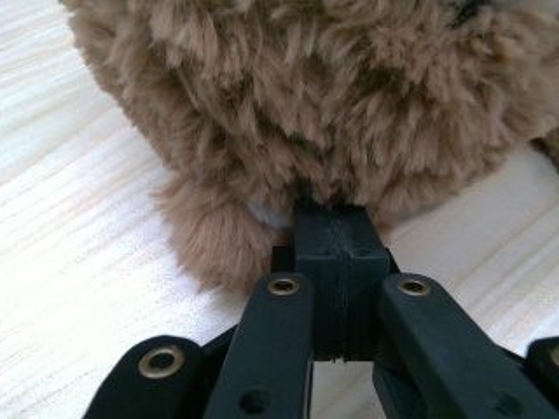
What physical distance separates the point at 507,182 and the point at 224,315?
4.00 inches

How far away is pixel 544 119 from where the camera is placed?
78 millimetres

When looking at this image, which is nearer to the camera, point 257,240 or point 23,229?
point 257,240

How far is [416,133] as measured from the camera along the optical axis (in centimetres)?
7.6

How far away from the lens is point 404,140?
0.075 metres

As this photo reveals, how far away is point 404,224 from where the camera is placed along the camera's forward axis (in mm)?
120

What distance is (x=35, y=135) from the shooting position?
0.505ft

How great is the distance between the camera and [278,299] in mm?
64

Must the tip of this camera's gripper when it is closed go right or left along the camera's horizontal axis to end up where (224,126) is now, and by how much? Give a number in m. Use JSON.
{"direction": "left", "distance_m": 0.025}

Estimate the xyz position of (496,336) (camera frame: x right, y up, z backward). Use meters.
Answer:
(0.059, -0.035, -0.100)

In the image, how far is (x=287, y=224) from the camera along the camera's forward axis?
0.097m

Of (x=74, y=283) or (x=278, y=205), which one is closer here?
(x=278, y=205)

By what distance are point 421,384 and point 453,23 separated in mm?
59

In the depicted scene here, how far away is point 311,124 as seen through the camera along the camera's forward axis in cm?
7.5

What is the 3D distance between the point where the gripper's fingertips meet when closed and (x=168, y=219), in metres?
0.048

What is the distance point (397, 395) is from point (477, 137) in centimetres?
5.3

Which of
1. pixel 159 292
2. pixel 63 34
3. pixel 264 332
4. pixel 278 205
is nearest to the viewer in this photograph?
pixel 264 332

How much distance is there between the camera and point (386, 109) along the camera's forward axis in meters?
0.072

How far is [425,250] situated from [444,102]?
5.7 cm

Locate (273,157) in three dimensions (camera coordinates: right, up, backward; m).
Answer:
(-0.001, 0.011, -0.083)

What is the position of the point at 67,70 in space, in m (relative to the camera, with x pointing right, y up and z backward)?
(-0.096, 0.063, -0.174)

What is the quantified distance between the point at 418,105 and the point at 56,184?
0.419 ft

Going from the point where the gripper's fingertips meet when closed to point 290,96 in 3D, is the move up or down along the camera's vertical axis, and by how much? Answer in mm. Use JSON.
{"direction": "up", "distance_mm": 29}

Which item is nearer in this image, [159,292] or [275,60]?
[275,60]

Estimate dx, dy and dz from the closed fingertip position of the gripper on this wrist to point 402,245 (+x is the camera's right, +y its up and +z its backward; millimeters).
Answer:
(24, -3, -3)

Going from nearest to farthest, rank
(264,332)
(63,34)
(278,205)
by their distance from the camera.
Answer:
(264,332) < (278,205) < (63,34)

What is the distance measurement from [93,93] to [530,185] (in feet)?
0.570
